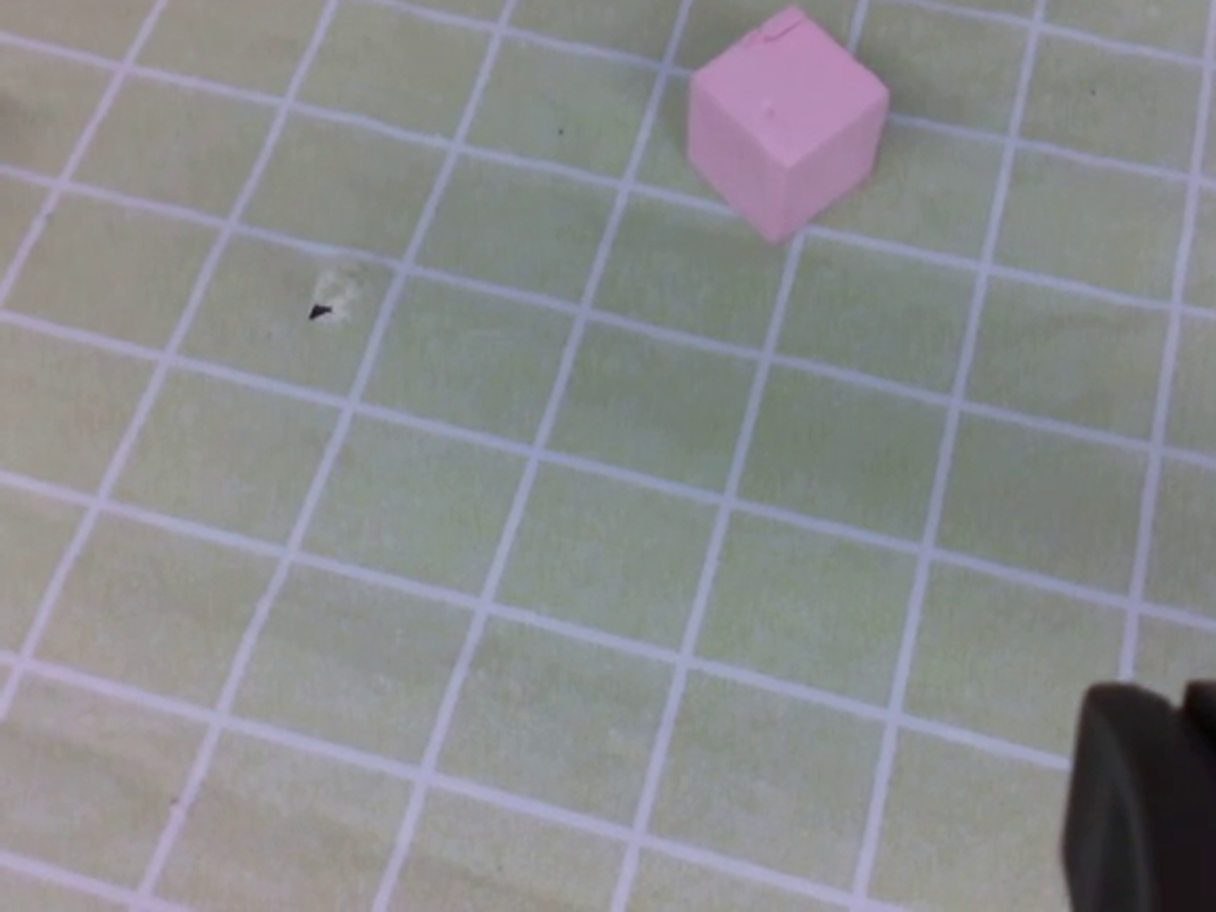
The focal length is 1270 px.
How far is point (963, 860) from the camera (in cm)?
28.2
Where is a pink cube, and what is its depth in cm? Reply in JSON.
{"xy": [789, 114], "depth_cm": 31.1}
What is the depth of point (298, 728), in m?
0.290
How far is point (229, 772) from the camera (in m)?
0.287
